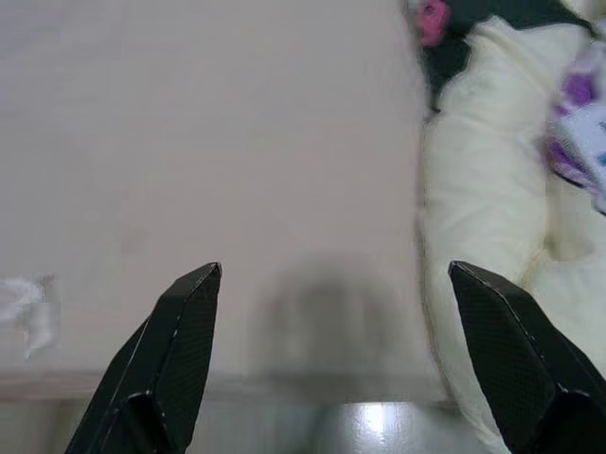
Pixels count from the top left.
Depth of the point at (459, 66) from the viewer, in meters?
0.302 m.
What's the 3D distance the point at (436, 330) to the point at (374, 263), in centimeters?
6.4 cm.
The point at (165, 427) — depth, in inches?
2.8 in.
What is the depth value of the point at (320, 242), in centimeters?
29.9 cm.
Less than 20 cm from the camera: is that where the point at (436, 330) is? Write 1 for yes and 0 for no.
0
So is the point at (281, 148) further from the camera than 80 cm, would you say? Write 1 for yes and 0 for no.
0
